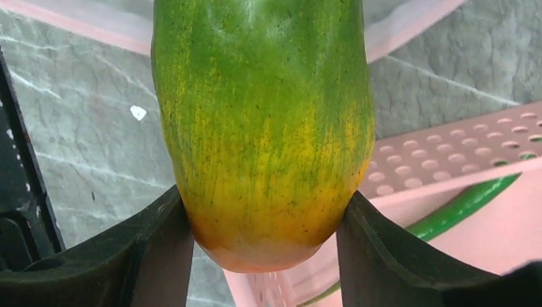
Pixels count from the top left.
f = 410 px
### Camera distance of the orange-green mango located at [262, 84], in cm? Roughly is fine.
The orange-green mango located at [262, 84] sits about 9 cm away.

### Guess how far the long green pod located at [458, 207] is from the lens. Measure in cm. Roughly is fine.
Depth: 28 cm.

### i need the depth for the pink basket located at [534, 149]
Measure in cm. Roughly is fine.
Around 20 cm.

### Between the surface at [519, 17] and the surface at [293, 296], how much farther out is the latter, in cm? Roughly is fine.
About 8 cm.

### Tell me the depth offset from the surface at [357, 142] to the surface at [120, 84]. Measure in cm. Roughly is fine.
15 cm farther.

### Can you tell me which is farther away, the surface at [40, 156] or the surface at [221, 30]?
That's the surface at [40, 156].

